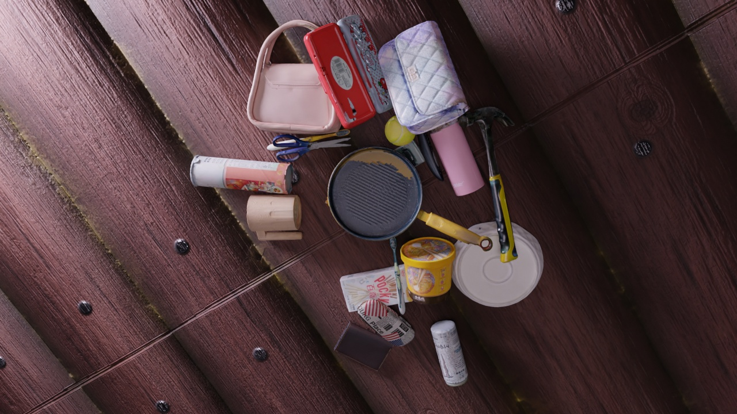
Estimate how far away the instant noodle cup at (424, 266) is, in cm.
115.7
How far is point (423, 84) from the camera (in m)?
0.991
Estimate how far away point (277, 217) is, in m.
1.149
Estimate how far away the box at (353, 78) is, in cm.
105.1
